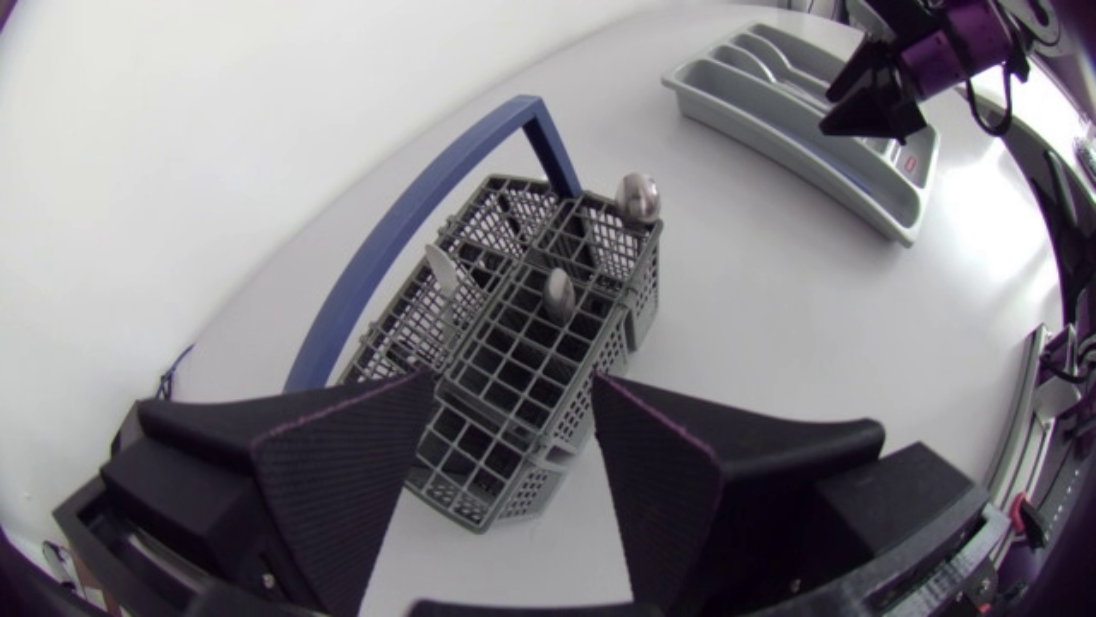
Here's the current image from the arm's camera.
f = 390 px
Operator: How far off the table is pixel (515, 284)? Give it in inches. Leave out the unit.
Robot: 4.8
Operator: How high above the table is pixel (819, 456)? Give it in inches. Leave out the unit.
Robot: 10.3
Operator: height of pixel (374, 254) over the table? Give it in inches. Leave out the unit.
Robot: 8.6
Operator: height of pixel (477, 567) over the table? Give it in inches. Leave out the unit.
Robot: 0.0
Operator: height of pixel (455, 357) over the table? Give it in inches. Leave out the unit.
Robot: 4.8
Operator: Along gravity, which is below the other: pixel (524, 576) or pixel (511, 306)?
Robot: pixel (524, 576)
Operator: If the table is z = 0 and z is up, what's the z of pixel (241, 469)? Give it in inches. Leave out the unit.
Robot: 11.0
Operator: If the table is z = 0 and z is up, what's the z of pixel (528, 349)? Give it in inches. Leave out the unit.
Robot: 4.5
